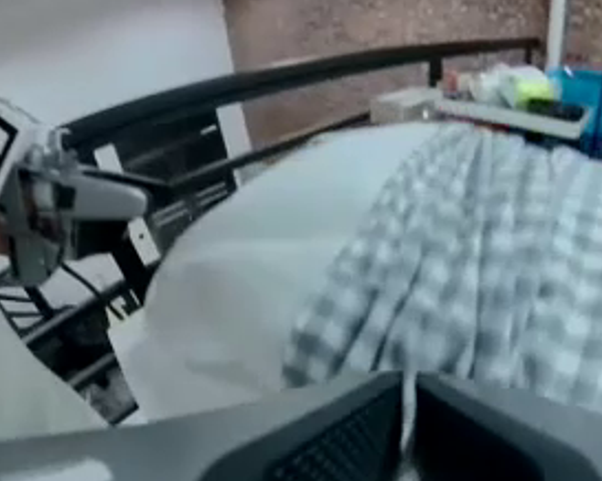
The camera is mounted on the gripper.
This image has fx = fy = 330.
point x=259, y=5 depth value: 488.6cm.
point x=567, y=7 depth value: 164.5cm.
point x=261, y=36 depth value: 521.0cm.
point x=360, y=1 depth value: 328.6cm.
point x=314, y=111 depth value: 490.3cm.
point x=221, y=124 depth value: 667.6cm.
